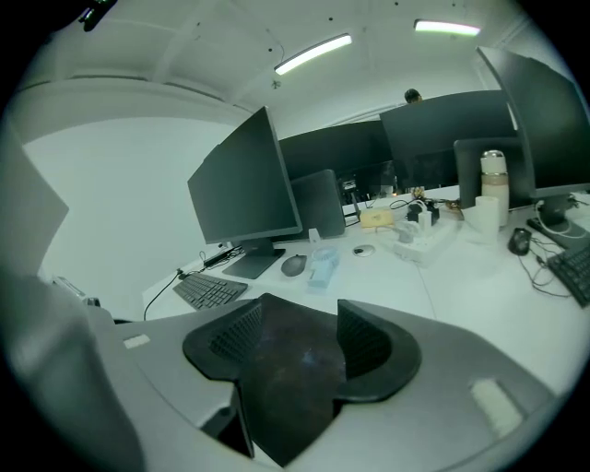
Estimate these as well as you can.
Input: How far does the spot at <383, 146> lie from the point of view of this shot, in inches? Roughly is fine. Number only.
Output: 22
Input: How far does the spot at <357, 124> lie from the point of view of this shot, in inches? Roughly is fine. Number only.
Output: 21
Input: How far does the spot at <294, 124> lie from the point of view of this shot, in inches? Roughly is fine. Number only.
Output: 108
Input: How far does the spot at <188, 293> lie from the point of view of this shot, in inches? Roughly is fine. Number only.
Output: 15
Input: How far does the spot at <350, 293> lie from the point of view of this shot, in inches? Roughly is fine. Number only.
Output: 10
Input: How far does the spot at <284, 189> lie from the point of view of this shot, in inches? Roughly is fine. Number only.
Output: 12
